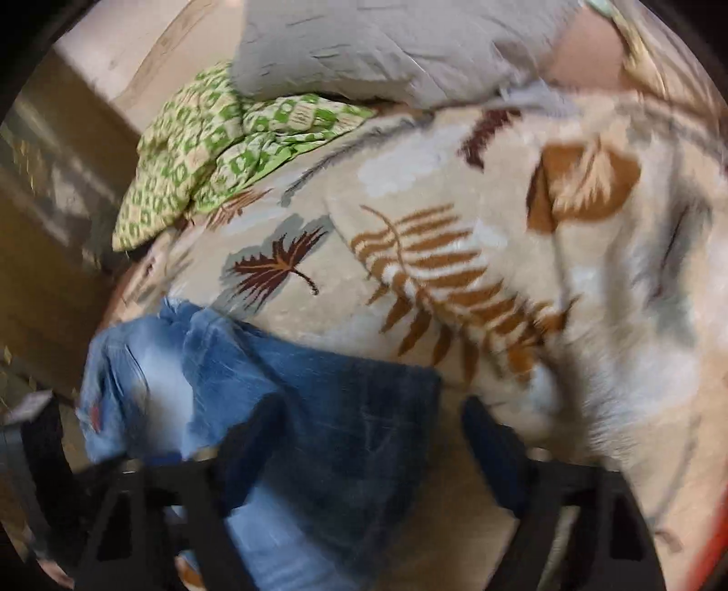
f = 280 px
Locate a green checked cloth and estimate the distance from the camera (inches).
<219, 150>, 14.1 inches
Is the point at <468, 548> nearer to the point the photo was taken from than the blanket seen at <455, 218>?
Yep
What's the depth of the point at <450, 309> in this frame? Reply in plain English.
About 5.7 inches.
